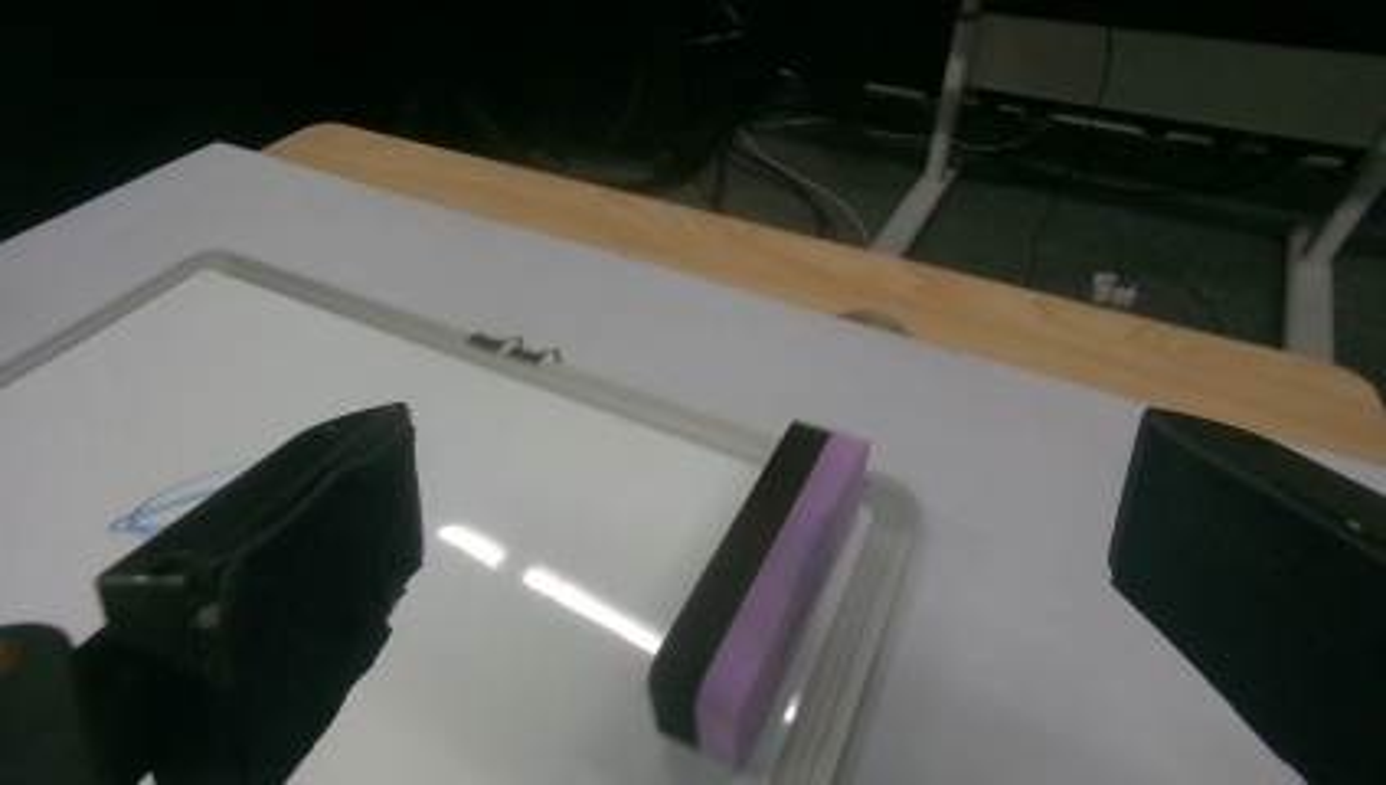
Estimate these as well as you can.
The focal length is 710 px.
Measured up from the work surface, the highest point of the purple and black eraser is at 59 mm.
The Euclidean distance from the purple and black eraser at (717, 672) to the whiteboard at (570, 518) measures 116 mm.
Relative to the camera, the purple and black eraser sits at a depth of 192 mm.
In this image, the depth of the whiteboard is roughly 290 mm.
